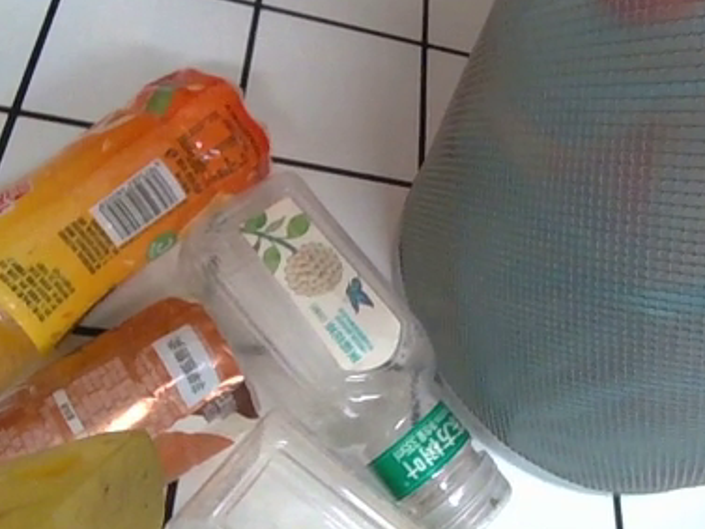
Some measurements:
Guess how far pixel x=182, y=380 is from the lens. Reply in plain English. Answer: Roughly 26.1 centimetres.
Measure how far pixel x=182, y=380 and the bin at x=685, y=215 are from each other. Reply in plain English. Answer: Around 17.3 centimetres.
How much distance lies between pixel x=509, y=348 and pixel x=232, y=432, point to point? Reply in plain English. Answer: 10.7 centimetres
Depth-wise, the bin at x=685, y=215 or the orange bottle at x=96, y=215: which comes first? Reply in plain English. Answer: The bin is closer to the camera.
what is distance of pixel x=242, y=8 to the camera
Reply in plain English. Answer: Close to 41.4 centimetres.
